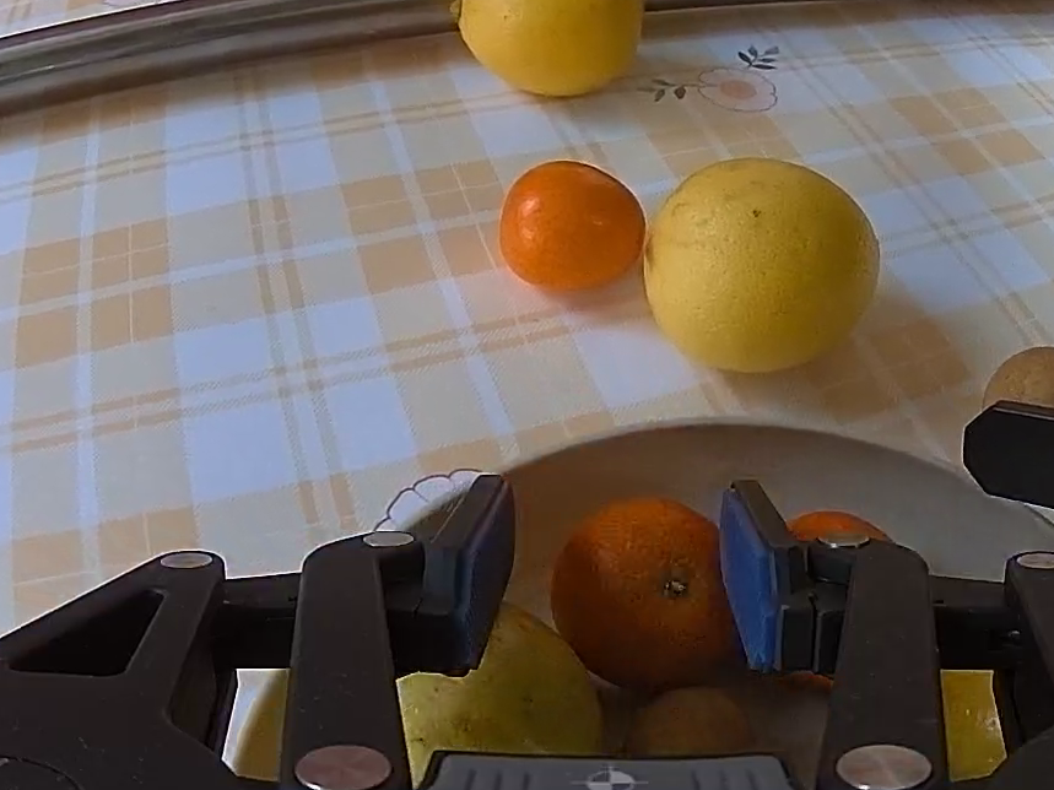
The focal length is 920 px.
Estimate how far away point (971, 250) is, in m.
0.293
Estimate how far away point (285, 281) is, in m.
0.250
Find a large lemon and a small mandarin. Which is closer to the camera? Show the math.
Large lemon: at (757, 261), depth ≈ 21.2 cm
Small mandarin: at (572, 226), depth ≈ 24.2 cm
Compare the depths: 21.2 < 24.2
Closer to the camera: large lemon
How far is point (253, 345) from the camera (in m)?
0.232
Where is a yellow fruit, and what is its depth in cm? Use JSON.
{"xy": [507, 690], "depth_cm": 13.6}
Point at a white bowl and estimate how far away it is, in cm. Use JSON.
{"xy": [886, 463], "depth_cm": 19.7}
